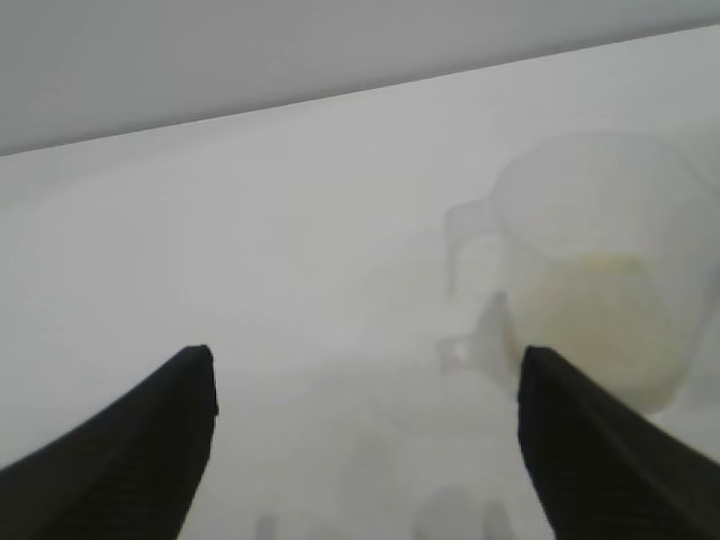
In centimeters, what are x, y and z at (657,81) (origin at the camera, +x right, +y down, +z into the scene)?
(17.9, -10.6, 36.7)

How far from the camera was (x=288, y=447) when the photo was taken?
225 millimetres

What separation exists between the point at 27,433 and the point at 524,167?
276 mm

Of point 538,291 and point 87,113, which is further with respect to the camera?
point 87,113

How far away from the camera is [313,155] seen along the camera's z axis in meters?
0.372

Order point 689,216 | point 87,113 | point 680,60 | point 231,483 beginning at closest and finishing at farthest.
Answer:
point 231,483
point 689,216
point 680,60
point 87,113

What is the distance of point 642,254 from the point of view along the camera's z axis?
266mm

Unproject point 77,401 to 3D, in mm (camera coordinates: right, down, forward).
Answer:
(-132, 67, 261)

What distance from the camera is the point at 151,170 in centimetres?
39.5

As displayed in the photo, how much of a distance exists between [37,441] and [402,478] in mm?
160

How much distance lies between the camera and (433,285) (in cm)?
27.2

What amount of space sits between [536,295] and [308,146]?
7.45 inches

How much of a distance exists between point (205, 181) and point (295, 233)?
0.302ft

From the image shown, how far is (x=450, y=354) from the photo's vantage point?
243 millimetres

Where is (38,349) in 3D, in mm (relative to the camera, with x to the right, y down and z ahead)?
(-166, 49, 290)

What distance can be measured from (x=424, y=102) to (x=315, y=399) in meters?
0.234

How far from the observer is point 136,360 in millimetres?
272

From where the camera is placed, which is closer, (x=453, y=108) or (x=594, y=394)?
(x=594, y=394)

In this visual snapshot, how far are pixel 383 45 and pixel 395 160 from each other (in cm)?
11.2

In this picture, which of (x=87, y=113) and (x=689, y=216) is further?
(x=87, y=113)

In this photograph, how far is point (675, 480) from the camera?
0.075 metres

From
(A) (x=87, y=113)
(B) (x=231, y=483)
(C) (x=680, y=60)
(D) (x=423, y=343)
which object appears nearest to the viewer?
(B) (x=231, y=483)

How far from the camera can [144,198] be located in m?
0.371
